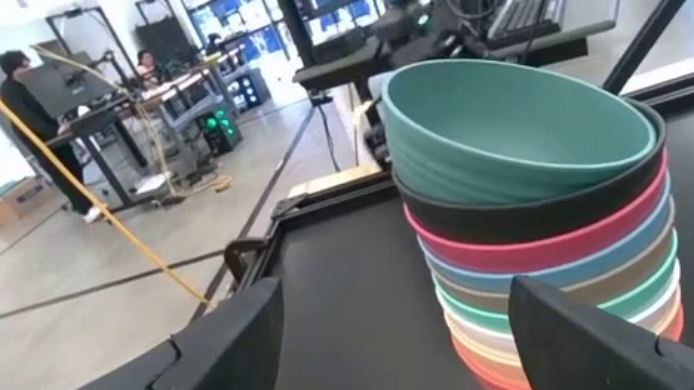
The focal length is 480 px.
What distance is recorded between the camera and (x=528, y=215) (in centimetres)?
22.0

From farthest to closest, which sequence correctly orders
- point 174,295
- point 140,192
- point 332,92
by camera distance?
point 140,192
point 174,295
point 332,92

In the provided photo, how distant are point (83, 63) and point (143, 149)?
0.931 meters

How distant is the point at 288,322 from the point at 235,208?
3253 millimetres

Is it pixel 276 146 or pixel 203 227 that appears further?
pixel 276 146

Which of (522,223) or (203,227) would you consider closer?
(522,223)

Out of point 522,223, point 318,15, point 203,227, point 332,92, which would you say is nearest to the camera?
point 522,223

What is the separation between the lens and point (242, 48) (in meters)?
5.769

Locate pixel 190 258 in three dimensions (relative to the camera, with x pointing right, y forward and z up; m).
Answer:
(-1.046, 3.208, -0.429)

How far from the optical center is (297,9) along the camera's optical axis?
4.213ft

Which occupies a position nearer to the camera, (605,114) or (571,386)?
(571,386)

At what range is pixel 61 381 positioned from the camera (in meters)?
2.436

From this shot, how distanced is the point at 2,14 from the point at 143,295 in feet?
13.510

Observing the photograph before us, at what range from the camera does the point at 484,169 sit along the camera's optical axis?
220 mm

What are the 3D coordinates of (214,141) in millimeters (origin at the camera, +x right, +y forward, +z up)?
(-1446, 5289, 577)

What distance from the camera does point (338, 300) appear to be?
1.865 ft

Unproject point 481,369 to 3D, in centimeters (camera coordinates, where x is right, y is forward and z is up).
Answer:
(8.8, 30.6, -11.4)

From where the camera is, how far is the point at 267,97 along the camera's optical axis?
19.941 feet

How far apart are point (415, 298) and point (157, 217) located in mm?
4149

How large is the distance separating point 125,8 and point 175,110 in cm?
139.7

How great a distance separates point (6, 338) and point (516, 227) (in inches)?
153.42

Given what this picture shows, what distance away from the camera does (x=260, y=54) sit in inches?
230.61

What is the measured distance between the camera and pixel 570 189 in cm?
21.4
